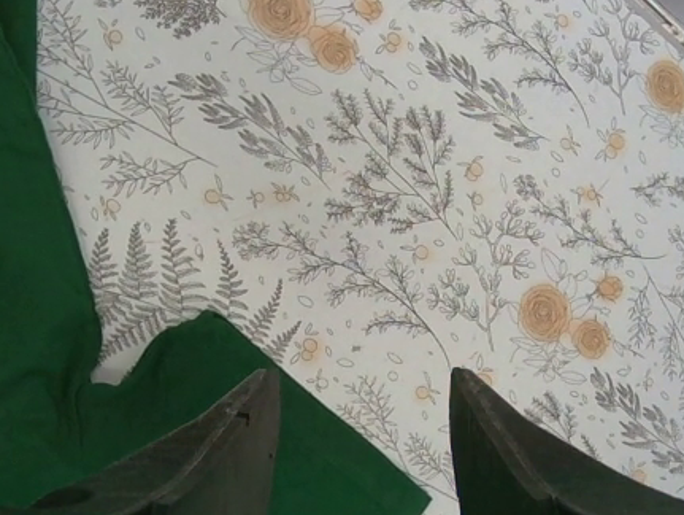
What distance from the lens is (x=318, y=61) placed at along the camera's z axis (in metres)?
0.404

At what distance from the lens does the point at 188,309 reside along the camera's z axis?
14.43 inches

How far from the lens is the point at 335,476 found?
0.369 m

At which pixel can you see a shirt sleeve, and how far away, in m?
[337, 495], 0.368 m

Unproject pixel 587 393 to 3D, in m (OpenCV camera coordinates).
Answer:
(0.170, 0.094, 0.418)

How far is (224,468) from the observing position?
3.67 inches

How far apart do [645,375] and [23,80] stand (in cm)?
43.4

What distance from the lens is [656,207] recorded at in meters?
0.449

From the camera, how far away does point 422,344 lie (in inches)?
15.59

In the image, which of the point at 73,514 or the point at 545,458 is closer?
the point at 73,514

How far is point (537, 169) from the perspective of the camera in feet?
1.412

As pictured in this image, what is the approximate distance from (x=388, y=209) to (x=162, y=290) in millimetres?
147

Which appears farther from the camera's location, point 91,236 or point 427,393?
point 427,393

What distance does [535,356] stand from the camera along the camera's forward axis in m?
0.413

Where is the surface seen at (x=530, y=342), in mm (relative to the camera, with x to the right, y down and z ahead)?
(128, 57, 413)

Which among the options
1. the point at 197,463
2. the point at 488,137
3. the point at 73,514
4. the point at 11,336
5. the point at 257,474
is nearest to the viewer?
the point at 73,514

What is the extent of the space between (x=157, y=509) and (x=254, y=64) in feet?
1.178

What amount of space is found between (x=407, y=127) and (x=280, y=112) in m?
0.083
